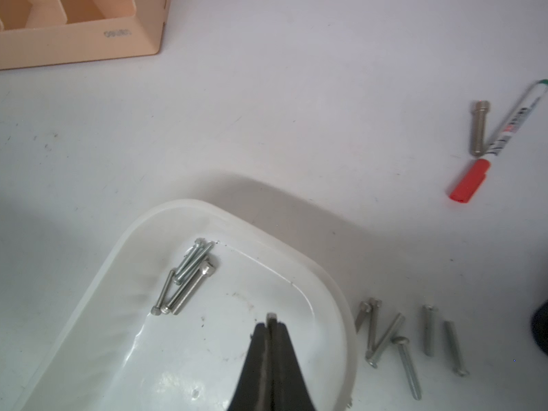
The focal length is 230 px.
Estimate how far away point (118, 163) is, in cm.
24.6
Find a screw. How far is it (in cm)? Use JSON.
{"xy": [449, 326], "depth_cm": 17.2}
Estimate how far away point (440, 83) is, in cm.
23.0
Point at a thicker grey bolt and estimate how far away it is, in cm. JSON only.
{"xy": [155, 311], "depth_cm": 19.6}
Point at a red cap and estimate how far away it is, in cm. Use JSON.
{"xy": [468, 186], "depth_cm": 19.2}
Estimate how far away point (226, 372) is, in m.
0.18
